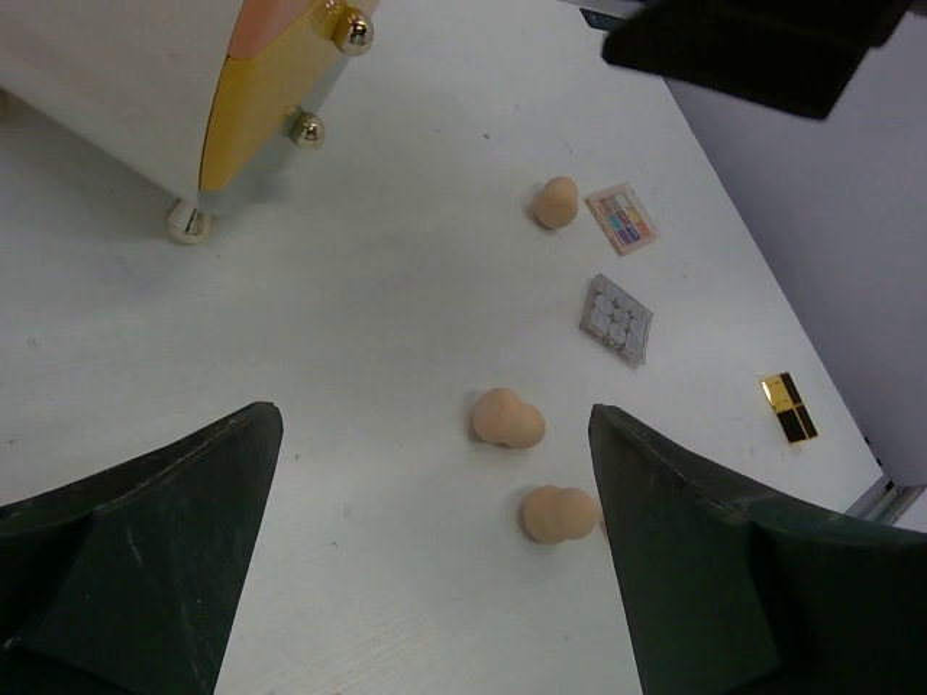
how far till the fingertips are even with the grey palette at pixel (616, 319)
I need it in centimetres. Tell me briefly. -> The grey palette at pixel (616, 319) is 27 cm ahead.
